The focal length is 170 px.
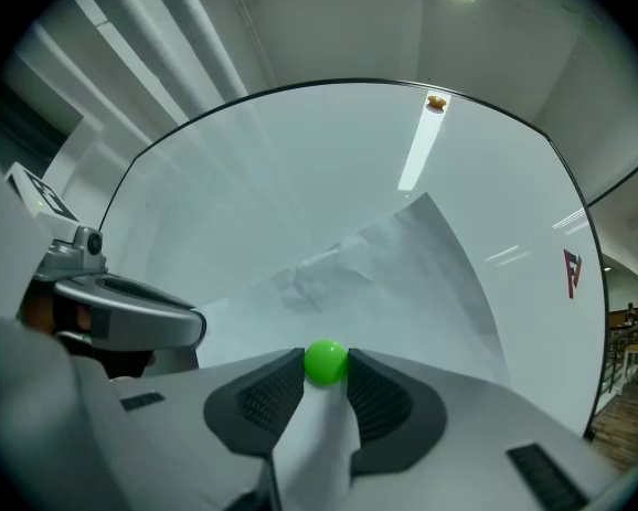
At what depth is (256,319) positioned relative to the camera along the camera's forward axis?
0.389 ft

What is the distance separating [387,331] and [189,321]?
5.40 inches

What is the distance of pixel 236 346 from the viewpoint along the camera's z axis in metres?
0.114

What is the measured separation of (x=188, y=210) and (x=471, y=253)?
0.984 feet

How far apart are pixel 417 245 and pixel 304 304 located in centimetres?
9.6

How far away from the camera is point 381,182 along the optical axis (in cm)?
13.8

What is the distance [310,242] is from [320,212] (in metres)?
0.028

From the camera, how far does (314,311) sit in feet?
0.371

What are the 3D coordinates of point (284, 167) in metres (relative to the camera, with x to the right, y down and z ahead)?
(-0.037, -0.094, 0.165)

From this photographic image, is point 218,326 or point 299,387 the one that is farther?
point 218,326

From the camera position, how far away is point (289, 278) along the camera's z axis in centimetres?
12.4

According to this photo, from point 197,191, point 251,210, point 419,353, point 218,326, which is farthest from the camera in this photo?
point 197,191

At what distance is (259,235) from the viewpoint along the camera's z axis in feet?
0.466

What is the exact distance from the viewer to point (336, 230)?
0.428ft

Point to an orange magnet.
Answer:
[438, 103]

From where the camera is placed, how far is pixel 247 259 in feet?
0.448

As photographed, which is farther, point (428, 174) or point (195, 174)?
point (195, 174)

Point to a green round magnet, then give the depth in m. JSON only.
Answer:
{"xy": [325, 361], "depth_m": 0.103}

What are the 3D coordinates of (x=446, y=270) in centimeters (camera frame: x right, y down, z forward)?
(9.5, 1.1, 10.5)
